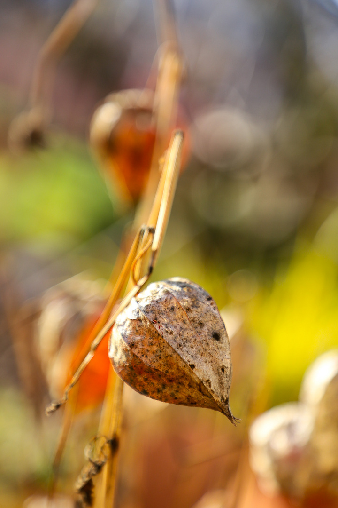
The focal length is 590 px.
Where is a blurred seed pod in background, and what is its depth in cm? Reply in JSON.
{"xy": [72, 339], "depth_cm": 24.2}
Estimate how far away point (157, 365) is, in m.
0.169
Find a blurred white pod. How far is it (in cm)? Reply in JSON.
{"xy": [280, 447], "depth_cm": 24.5}
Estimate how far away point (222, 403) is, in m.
0.173
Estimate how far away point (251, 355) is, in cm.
27.4
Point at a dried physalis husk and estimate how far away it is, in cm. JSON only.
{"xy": [174, 346], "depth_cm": 16.9}
